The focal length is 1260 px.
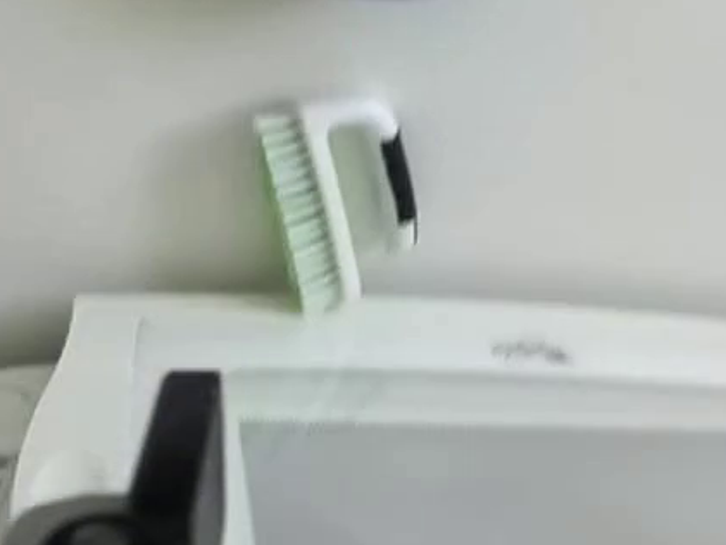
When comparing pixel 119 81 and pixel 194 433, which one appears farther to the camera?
pixel 119 81

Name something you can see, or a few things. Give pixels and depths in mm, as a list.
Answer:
- brush [311,209]: 571 mm

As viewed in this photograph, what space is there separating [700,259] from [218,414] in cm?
53.8

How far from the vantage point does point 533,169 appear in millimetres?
611

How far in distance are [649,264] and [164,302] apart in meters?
0.25

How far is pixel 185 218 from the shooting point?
596mm

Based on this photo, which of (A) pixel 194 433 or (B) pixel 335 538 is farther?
(B) pixel 335 538

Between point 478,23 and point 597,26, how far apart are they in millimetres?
55

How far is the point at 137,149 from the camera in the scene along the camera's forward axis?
1.875ft

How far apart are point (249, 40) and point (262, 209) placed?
87 millimetres

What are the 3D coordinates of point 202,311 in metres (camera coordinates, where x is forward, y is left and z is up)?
(0.590, 0.076, -0.018)

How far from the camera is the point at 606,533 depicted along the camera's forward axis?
54.1 centimetres

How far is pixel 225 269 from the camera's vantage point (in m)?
0.62

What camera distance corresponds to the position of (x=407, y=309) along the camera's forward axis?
0.61 m

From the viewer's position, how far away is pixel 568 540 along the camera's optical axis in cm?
53.5

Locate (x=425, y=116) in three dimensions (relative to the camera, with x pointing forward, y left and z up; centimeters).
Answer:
(58.5, -2.8, 7.2)

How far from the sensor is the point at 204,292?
2.018ft
